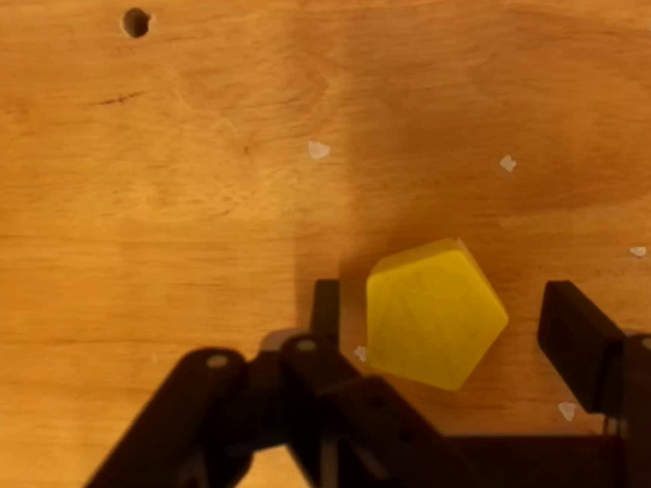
the yellow block at 436,316 - width ... 43 mm.
